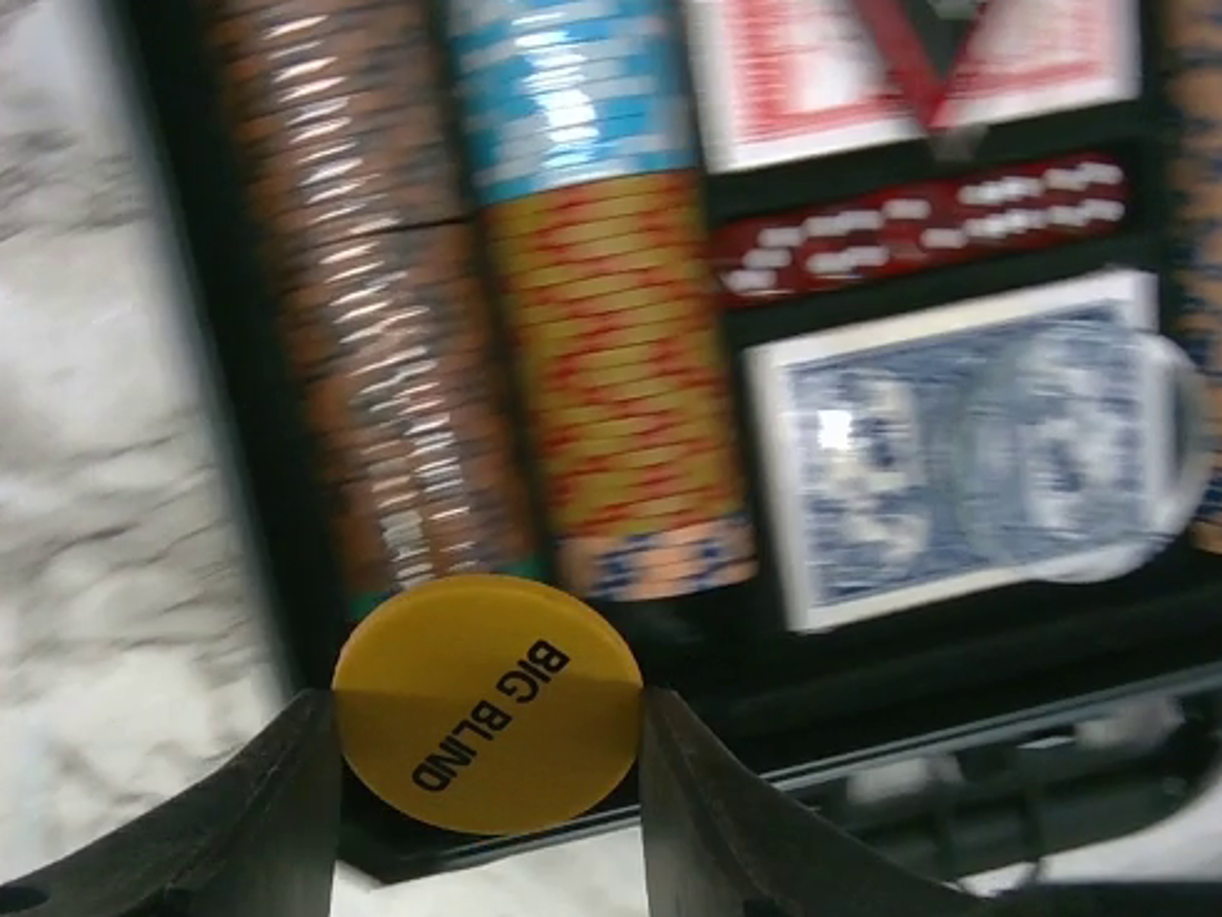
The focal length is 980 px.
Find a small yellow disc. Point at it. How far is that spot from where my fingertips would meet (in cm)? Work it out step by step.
Where the fingertips would meet: at (495, 716), depth ≈ 14.9 cm
Small yellow disc: at (488, 692), depth ≈ 13.8 cm
Ahead = object depth - fingertip depth = 13.8 - 14.9 = -1.1 cm
Right of the fingertips ≈ -0.1 cm
Down from the fingertips ≈ -0.5 cm
Distance = √(ahead² + right² + down²) = √((-1.1)² + (-0.1)² + (-0.5)²) = 1.2 cm
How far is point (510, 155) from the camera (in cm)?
18.2
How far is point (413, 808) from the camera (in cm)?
14.9
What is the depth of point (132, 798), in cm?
24.5
